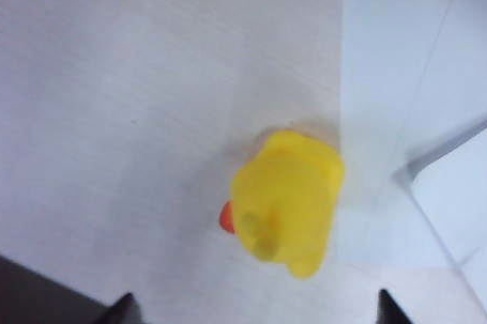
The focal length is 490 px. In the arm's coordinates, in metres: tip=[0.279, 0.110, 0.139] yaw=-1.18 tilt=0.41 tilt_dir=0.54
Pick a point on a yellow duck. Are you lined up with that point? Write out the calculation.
Yellow duck: at (278, 209)
Going straight down, the gripper lands at: (295, 195)
Gap right in the picture ≈ -0.005 m
Gap up in the picture ≈ -0.003 m
Picture right, in the arm's axes = (cos(yaw), sin(yaw)) = (cos(-1.18), sin(-1.18)) = (0.381, -0.925)
Picture up, in the arm's axes = (-sin(yaw), cos(yaw)) = (0.925, 0.381)
Move = gap right × picture right + gap up × picture up = -0.005 × (0.381, -0.925) + (-0.003) × (0.925, 0.381) = (-0.005, 0.003) m
New position = tip + move = (0.279, 0.110) + (-0.005, 0.003) = (0.274, 0.113) m
Distance to move = √((-0.005)² + 0.003²) = 0.006 m
Lined up (within 0.02 m)? 0.006 < 0.02, so yes
